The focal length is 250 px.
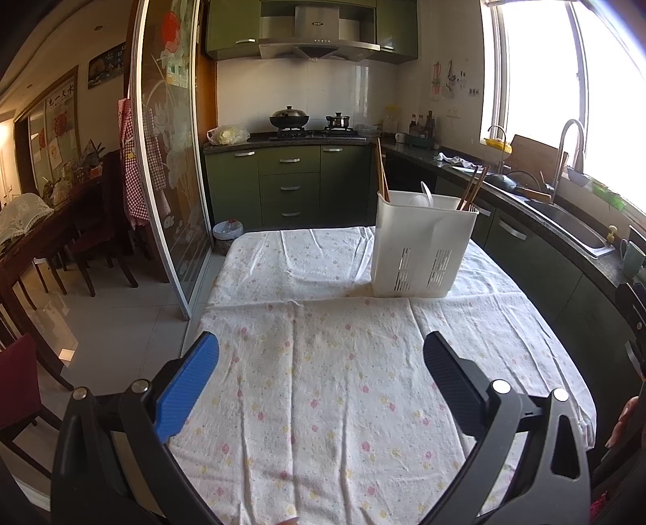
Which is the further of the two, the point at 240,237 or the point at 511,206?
the point at 511,206

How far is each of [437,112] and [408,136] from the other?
34.2cm

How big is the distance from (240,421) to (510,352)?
1.232ft

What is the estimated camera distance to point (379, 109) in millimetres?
2076

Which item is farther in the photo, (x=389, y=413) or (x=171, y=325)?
(x=171, y=325)

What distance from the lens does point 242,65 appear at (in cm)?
162.1

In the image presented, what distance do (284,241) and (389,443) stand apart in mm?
434

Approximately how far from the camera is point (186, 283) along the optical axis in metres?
1.298

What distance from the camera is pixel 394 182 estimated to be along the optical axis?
1.479 m

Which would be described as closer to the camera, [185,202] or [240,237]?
[240,237]

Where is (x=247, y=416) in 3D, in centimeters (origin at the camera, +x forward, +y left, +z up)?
(22.2, 7.8, -16.1)

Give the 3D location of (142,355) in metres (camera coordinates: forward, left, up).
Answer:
(1.016, 0.953, -0.480)

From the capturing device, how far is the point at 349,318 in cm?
34.8

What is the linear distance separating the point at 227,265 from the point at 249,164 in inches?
58.65

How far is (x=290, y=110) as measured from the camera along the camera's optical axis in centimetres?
168.3

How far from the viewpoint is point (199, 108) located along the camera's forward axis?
4.708ft

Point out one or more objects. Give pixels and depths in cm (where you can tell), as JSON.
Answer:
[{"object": "white spoon", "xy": [427, 193]}, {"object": "white plastic utensil holder", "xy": [420, 246], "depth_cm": 32.5}, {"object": "floral tablecloth", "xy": [323, 384], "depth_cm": 26.2}]

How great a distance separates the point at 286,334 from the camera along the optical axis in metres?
0.323
